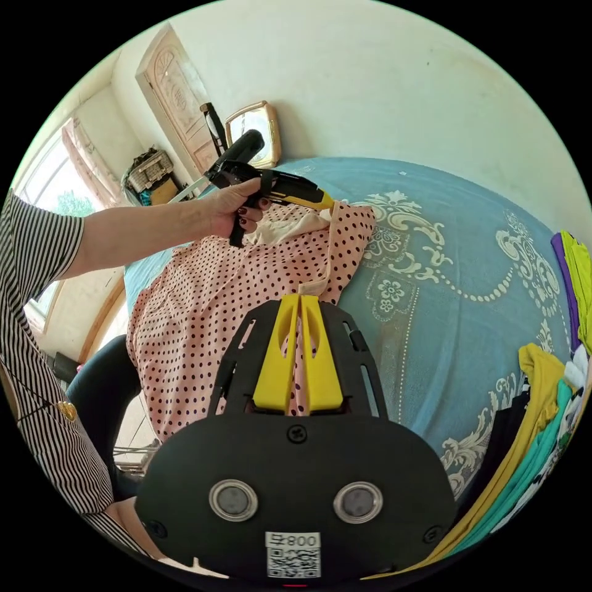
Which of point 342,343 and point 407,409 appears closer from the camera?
point 342,343

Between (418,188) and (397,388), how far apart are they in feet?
1.317

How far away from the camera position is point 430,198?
0.831 ft

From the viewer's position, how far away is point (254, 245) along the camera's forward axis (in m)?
0.305

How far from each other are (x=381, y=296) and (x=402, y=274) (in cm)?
4.7

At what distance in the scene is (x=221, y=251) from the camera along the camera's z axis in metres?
0.326

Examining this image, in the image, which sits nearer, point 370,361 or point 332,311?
point 370,361

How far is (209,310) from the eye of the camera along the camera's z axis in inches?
9.70

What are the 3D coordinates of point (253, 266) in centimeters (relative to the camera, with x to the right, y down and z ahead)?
(-7.0, -5.3, 26.1)

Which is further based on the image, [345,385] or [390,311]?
[390,311]

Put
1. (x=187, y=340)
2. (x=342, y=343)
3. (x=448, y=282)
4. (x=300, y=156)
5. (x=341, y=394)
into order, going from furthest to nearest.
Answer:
(x=300, y=156) > (x=187, y=340) > (x=448, y=282) > (x=342, y=343) > (x=341, y=394)

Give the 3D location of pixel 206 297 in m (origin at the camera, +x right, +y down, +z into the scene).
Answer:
(-0.151, -0.005, 0.258)

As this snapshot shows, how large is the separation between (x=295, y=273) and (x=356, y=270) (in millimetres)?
80

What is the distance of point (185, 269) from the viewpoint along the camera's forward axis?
0.324m

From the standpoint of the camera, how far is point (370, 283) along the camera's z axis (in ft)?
0.655

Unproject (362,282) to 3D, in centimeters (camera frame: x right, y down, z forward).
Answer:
(7.9, -2.2, 20.4)

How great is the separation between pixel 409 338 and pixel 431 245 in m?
0.157

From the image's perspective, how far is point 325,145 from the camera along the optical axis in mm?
484

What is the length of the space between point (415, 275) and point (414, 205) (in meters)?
0.180

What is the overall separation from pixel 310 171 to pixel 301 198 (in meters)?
0.374

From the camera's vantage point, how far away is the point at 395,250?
0.218 m

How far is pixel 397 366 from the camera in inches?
5.60

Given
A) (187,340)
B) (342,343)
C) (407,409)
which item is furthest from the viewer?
(187,340)
